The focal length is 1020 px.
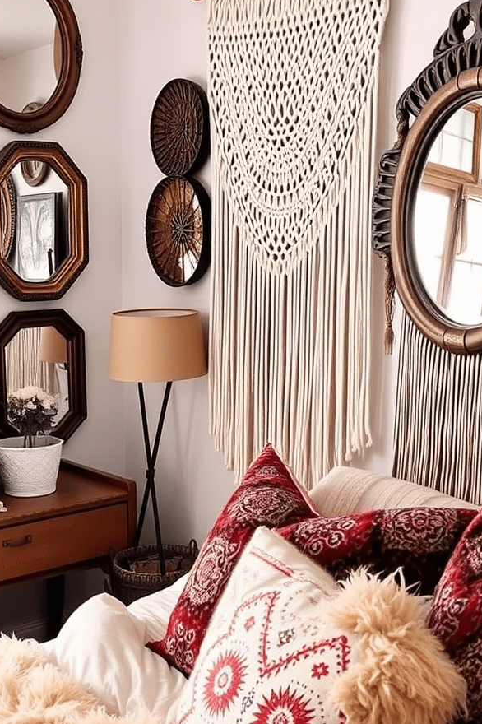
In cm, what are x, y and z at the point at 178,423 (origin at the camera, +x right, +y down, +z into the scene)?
(-22, 22, 359)

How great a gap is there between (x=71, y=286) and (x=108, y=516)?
34.3 inches

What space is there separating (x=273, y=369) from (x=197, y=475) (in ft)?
2.01

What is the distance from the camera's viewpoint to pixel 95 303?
3.74 metres

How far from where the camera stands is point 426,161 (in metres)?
2.62

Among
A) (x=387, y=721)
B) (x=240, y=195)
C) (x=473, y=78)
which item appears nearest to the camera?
(x=387, y=721)

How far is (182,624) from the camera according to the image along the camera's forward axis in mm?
1898

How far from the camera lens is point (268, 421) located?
3.15 metres

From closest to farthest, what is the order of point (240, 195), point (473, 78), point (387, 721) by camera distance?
1. point (387, 721)
2. point (473, 78)
3. point (240, 195)

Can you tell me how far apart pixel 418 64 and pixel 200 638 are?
1621 mm

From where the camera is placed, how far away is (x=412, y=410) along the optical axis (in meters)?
2.68

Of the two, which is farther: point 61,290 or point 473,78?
point 61,290

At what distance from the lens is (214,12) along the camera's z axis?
3.21 meters

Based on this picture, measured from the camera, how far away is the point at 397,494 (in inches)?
81.1

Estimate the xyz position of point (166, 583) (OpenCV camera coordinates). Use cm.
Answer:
(-23, 68, 313)

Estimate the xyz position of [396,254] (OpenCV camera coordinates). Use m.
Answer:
(0.41, -0.28, 2.68)

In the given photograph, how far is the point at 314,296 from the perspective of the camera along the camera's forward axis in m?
2.96

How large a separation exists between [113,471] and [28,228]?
970 millimetres

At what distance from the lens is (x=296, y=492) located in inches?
77.8

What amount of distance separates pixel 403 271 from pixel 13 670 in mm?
1435

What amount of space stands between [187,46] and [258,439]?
1338 mm

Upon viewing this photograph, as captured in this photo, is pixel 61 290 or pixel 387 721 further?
pixel 61 290
